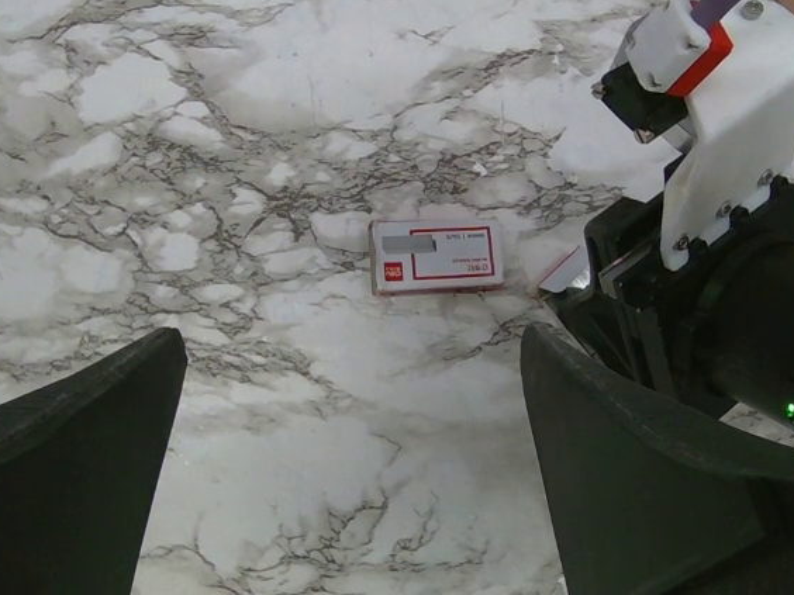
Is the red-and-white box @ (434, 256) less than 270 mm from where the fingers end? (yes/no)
Yes.
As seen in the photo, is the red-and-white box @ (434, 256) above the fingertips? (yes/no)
Yes.
